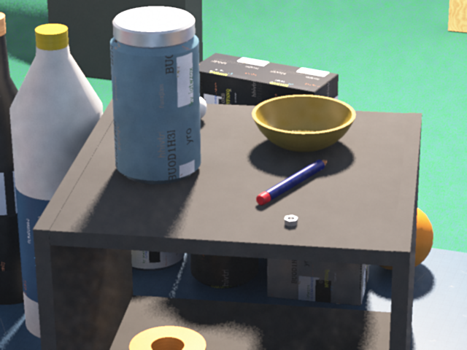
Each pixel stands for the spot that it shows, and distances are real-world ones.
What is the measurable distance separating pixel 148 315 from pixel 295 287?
159 mm

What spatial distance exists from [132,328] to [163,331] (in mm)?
54

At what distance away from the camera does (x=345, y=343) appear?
1.45m

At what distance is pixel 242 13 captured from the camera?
4.40m

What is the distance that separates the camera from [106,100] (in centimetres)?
376.8

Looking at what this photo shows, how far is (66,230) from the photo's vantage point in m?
1.19

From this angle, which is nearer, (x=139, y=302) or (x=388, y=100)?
(x=139, y=302)

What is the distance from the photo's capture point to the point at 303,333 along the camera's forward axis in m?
1.46

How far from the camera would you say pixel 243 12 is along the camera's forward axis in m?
4.41

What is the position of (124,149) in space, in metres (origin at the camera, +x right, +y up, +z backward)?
(-0.092, 0.021, -1.260)

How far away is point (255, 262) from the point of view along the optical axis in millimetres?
1580

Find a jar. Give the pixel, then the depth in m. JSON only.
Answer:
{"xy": [155, 95], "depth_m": 1.228}

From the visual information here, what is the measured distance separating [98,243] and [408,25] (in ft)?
10.52

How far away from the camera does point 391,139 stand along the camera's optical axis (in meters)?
1.35

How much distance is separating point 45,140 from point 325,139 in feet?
0.88

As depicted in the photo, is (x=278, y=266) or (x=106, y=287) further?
(x=278, y=266)

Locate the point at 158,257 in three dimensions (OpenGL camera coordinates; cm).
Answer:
(-8.0, -8.8, -160.2)

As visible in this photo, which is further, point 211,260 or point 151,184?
point 211,260
